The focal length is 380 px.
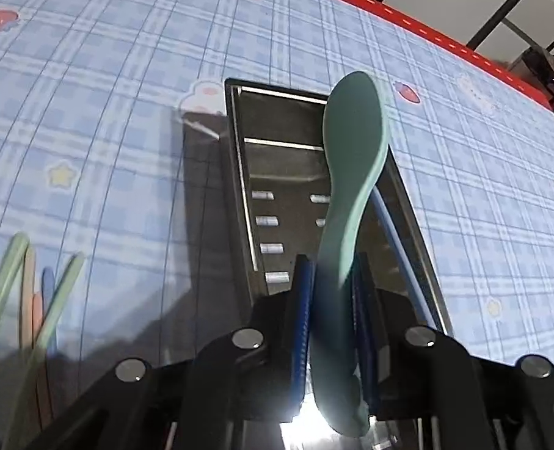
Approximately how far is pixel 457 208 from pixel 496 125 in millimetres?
184

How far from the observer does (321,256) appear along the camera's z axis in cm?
11.9

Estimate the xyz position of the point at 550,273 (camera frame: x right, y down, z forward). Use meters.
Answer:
(0.254, 0.055, 0.286)

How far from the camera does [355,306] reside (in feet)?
0.340

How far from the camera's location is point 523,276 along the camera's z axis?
26.8 centimetres

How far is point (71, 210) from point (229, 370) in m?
0.131

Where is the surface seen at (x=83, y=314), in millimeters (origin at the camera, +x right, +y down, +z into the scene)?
(-85, 41, 147)

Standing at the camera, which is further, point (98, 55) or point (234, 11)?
point (234, 11)

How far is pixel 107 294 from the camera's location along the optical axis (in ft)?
0.509

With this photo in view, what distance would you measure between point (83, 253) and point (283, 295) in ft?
0.352

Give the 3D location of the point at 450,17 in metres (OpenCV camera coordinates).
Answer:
(0.618, -0.747, 1.108)

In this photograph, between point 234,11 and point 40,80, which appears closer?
point 40,80

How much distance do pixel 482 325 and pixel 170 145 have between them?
233 millimetres

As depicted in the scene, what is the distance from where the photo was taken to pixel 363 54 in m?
0.326

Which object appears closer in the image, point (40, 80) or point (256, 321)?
point (256, 321)

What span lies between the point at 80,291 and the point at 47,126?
0.093 meters

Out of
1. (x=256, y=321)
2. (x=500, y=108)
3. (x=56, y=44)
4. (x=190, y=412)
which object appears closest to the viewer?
(x=190, y=412)

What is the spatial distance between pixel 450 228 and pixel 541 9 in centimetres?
141.1

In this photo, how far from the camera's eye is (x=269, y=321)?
93 mm

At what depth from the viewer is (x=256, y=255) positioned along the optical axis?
0.147 meters

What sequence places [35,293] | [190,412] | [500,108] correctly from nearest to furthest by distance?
[190,412] < [35,293] < [500,108]

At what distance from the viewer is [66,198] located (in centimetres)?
16.6

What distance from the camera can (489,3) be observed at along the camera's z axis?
1.027 m
